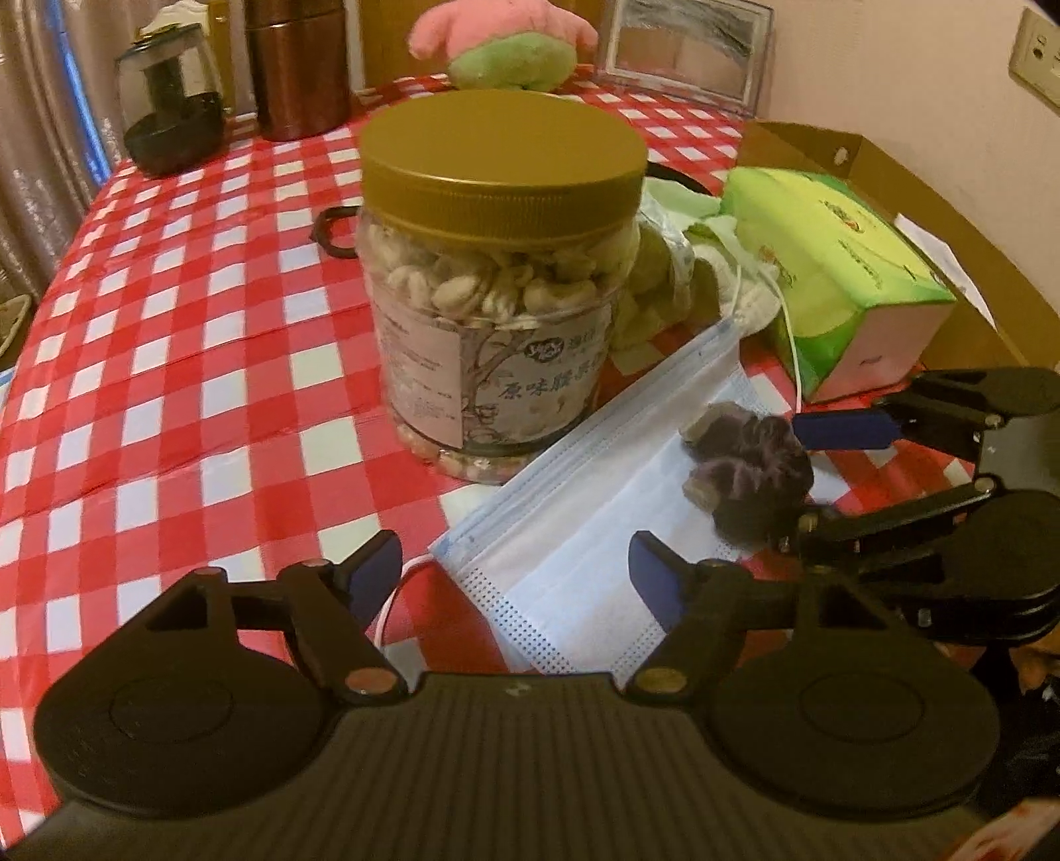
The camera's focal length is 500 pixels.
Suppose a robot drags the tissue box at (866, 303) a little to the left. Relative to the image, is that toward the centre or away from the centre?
toward the centre

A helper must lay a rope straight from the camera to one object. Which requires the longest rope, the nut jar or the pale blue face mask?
the pale blue face mask

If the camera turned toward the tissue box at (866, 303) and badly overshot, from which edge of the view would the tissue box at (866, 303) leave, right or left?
left

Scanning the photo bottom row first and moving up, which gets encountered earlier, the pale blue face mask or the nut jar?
the pale blue face mask

